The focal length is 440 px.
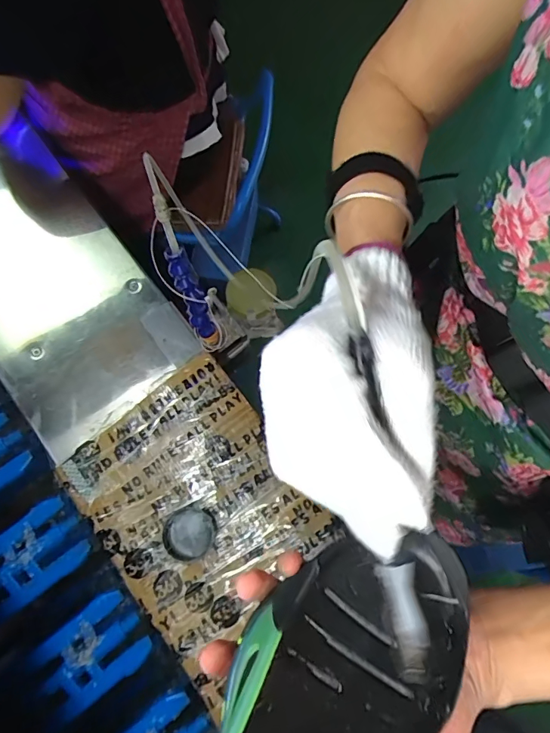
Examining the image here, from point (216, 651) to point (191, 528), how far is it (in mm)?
330

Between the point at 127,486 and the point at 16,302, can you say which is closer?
the point at 127,486

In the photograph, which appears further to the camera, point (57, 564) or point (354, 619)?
point (57, 564)

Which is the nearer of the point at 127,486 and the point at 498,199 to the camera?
the point at 498,199

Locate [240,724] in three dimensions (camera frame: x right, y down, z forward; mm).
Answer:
(-14, 143, 176)

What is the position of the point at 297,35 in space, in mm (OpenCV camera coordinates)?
(50, -748, 994)

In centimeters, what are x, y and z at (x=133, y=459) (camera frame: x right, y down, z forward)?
(-17.9, 11.7, 55.5)

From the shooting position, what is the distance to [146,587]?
20.27 inches

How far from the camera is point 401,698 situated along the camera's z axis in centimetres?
21.5

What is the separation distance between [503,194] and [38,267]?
128.3cm

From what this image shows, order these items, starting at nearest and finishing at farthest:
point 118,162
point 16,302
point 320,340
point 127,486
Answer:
point 320,340 → point 127,486 → point 118,162 → point 16,302

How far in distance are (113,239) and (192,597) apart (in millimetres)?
480

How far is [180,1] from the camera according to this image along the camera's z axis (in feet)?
1.967

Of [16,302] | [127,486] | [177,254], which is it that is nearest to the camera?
[177,254]

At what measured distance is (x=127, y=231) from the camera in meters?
0.896

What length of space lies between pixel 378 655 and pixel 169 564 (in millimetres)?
357

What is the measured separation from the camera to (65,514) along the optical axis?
0.565 meters

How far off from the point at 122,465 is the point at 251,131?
2.791 ft

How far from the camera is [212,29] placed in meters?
0.783

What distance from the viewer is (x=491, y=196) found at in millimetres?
210

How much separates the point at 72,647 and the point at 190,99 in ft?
2.687

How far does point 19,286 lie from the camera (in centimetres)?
121.9

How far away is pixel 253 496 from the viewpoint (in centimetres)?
54.5
